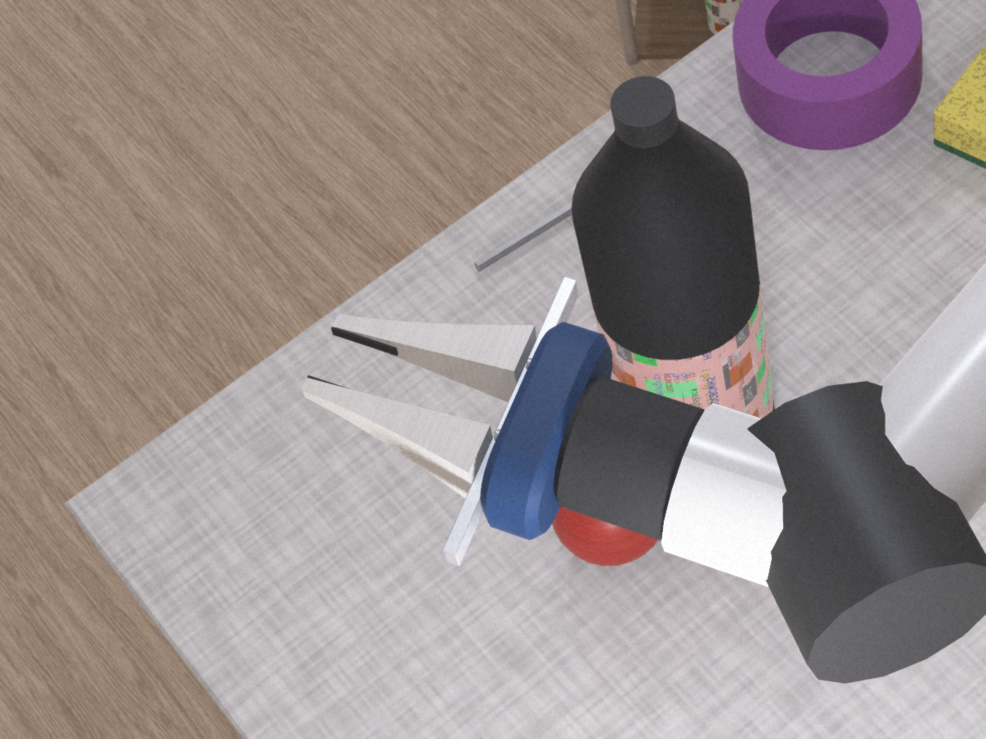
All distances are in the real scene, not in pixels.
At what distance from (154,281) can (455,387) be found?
50.84 inches

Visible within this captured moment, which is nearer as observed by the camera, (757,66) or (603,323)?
(603,323)

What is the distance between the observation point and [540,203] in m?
1.394

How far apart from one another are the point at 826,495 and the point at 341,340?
570 mm

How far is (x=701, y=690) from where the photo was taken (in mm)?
1201

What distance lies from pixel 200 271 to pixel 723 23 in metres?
0.671

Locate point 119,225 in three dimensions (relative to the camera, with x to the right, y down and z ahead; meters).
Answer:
(-0.441, -0.170, 2.617)

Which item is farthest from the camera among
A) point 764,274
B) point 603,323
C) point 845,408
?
point 764,274

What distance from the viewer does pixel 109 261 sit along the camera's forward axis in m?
2.590

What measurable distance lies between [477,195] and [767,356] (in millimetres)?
1378

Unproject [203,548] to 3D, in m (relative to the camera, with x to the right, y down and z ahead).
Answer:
(-0.170, 0.105, 1.301)

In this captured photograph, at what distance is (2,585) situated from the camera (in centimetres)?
238.0

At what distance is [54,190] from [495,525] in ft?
6.117

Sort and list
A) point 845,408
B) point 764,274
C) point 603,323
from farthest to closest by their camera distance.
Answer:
point 764,274
point 603,323
point 845,408

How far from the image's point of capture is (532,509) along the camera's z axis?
87.7 centimetres

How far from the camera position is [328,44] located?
2.713m

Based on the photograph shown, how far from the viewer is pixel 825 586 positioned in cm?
83.0

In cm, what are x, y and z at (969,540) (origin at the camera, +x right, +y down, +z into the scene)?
(18.1, 6.5, 84.0)

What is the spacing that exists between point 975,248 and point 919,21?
0.486 feet

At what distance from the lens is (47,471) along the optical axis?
2448 mm

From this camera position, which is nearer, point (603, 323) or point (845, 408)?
point (845, 408)

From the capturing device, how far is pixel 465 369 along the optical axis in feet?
3.019

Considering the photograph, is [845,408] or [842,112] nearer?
[845,408]
